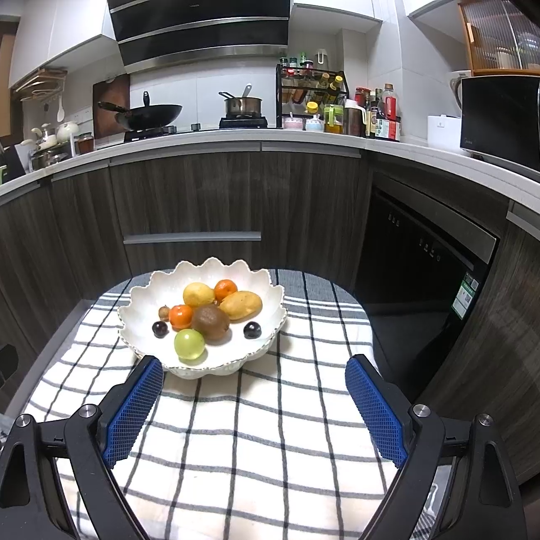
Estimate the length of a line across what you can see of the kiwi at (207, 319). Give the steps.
Physical size: about 6.5 cm
Opposite edges: (194, 309), (225, 333)
Size in the image = sqrt((225 - 194)^2 + (333 - 309)^2) = 39 px
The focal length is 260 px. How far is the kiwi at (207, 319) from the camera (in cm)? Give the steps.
Depth = focal length * physical size / size in the image = 260 * 6.5 / 39 = 43.3 cm
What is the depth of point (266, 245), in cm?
100.1
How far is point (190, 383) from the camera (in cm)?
35.9
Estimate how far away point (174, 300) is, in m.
0.502
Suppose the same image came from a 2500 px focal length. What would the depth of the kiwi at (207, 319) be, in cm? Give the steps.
Depth = focal length * physical size / size in the image = 2500 * 6.5 / 39 = 416.7 cm
